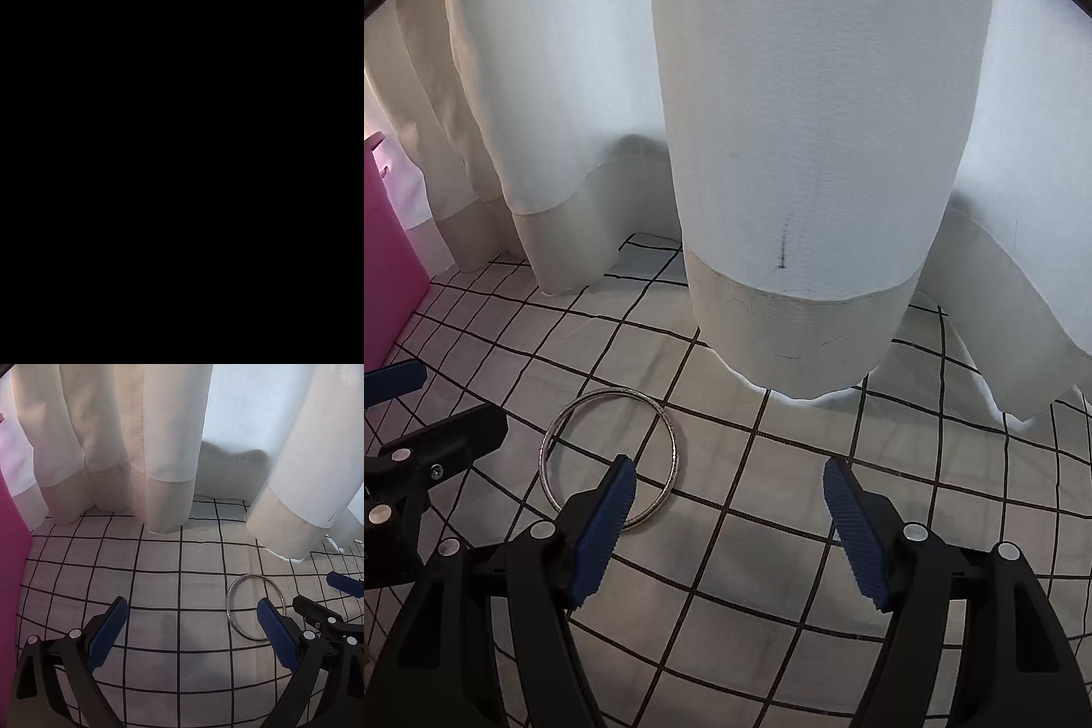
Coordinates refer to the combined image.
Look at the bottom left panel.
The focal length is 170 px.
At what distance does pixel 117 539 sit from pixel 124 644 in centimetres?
11.7

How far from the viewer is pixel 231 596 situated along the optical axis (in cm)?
16.2

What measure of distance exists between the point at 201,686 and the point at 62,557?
0.204 m

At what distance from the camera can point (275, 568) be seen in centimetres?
18.4

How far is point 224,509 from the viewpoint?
0.770 feet

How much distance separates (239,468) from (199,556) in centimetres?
13.1

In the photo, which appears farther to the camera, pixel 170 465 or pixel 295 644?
pixel 170 465

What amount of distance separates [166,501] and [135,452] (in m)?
0.057

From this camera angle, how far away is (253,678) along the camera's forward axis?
11.2 cm

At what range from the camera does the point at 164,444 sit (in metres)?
0.119

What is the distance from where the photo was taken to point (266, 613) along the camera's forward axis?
0.092 metres

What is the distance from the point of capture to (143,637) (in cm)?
13.4

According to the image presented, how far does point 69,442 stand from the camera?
0.420 feet

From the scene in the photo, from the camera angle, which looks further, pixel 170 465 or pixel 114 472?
pixel 114 472

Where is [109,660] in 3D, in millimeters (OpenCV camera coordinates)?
(-67, 100, 118)

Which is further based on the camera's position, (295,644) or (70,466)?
(70,466)

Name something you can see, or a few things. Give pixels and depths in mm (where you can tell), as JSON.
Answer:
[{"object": "thin silver bangle", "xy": [227, 602]}, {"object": "black grid", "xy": [164, 560], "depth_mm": 182}]

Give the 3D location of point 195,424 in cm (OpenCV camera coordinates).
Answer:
(0.9, -9.3, 10.7)
